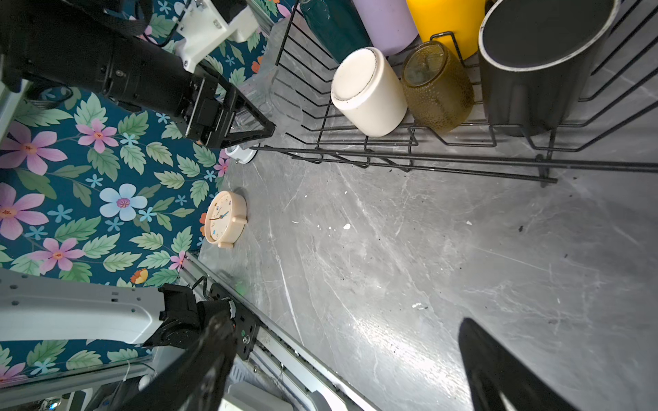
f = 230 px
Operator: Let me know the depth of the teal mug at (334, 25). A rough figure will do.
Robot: about 37 cm
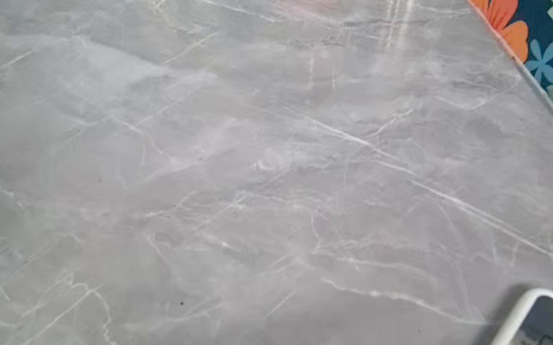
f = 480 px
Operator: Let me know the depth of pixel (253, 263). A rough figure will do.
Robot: about 23 cm
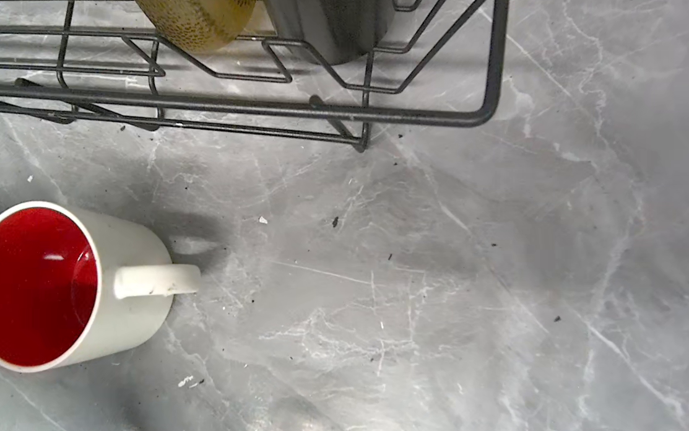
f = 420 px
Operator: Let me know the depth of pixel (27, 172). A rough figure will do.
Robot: about 30 cm
